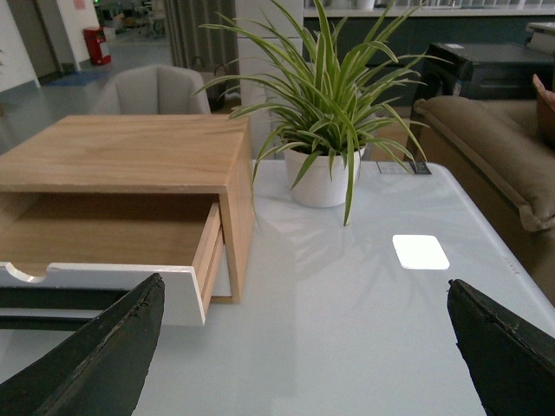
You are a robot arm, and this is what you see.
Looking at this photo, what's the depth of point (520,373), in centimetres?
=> 7.3 centimetres
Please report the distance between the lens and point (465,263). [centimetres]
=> 61.3 centimetres
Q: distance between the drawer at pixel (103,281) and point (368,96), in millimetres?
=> 567 millimetres
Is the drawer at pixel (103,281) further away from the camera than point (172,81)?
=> no
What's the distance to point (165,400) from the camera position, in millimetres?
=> 410 millimetres
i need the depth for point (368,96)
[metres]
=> 0.671 metres
